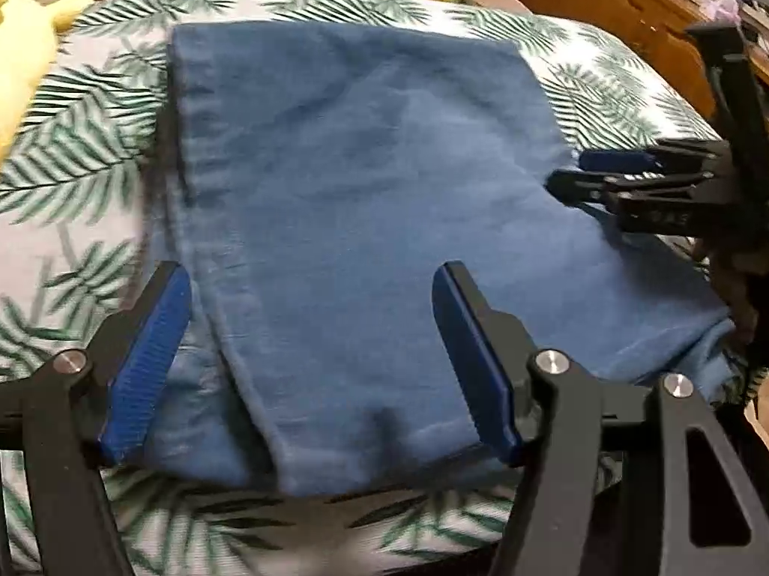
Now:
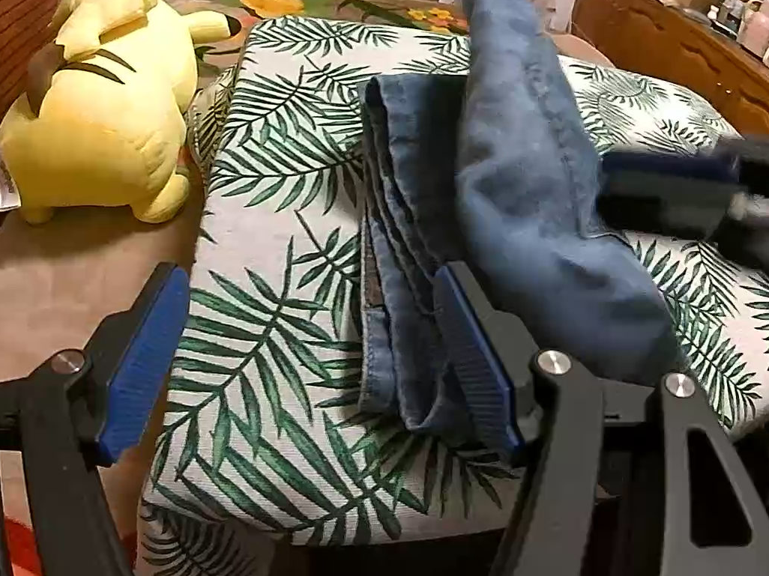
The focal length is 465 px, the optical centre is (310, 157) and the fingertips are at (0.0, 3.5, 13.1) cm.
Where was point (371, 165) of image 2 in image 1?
[164, 158]
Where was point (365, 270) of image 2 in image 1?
[128, 288]
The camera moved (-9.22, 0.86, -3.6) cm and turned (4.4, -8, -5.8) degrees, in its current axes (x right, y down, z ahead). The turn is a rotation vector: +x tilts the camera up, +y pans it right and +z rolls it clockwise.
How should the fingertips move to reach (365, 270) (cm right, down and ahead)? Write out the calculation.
Match in image 1: (128, 288)
Lens distortion: too large to triangulate
Depth ≈ 22.1 cm
Right of the camera ≈ 2.7 cm
Down from the camera ≈ 5.5 cm
Offset = (right, down, depth) − fingertips = (2.7, 5.5, 22.1) − (0.0, 3.5, 13.1) = (2.7, 2.0, 9.0) cm
Between the fingers? no
